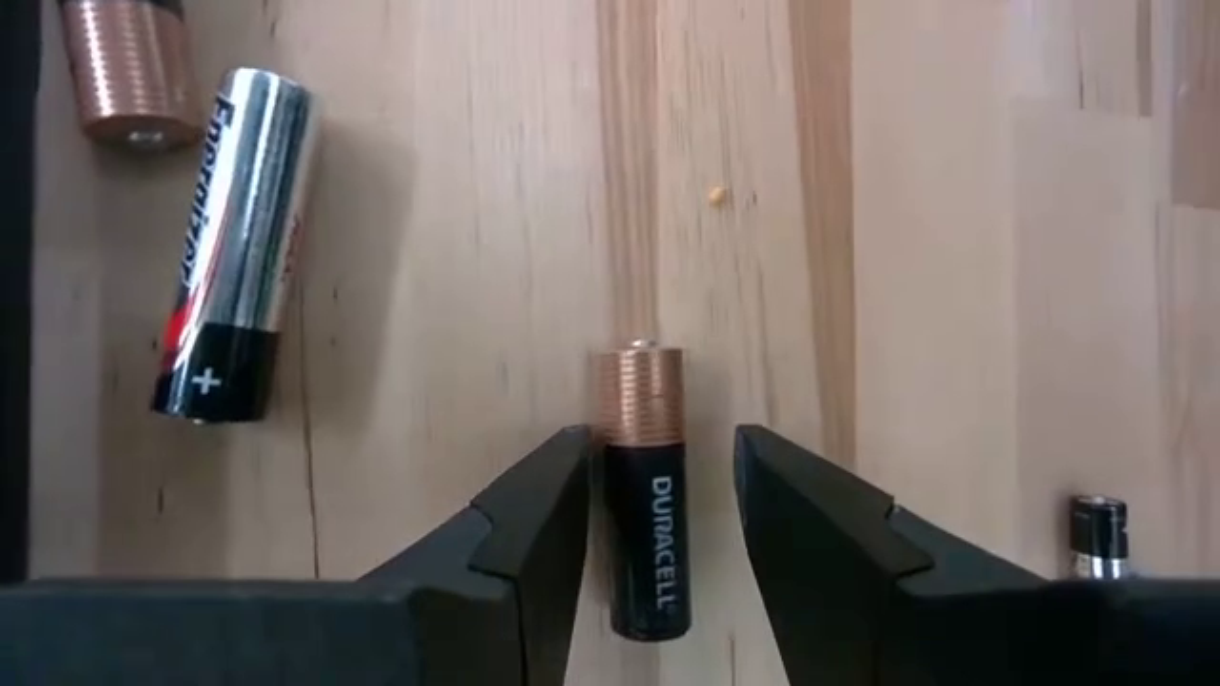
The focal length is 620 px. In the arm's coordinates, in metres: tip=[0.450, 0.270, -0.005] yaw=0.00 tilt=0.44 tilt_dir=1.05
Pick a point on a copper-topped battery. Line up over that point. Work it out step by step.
Copper-topped battery: at (124, 35)
Where the gripper would land: (671, 456)
Offset right in the picture ~ -0.080 m
Offset up in the picture ~ 0.060 m
Picture right, in the arm's axes = (cos(yaw), sin(yaw)) = (cos(0.00), sin(0.00)) = (1.000, 0.000)
Picture up, in the arm's axes = (-sin(yaw), cos(yaw)) = (0.000, 1.000)
Move = offset right * picture right + offset up * picture up = -0.080 * (1.000, 0.000) + 0.060 * (0.000, 1.000) = (-0.080, 0.060) m
Goal = tip + move = (0.450, 0.270) + (-0.080, 0.060) = (0.370, 0.330) m
Distance to move = sqrt((-0.080)**2 + 0.060**2) = 0.100 m
Lined up before the move (within 0.02 m)? 0.100 >= 0.02, so no
